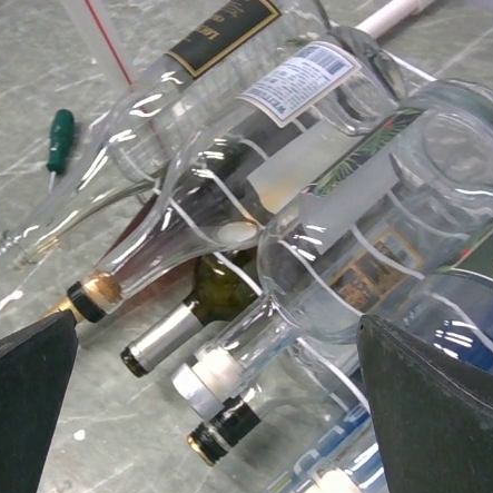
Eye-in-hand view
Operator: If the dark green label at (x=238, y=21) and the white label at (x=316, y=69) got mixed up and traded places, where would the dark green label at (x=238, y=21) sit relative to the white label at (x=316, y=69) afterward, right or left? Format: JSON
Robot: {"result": "right"}
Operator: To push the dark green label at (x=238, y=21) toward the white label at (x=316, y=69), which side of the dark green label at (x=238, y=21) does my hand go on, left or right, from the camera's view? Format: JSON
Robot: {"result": "left"}
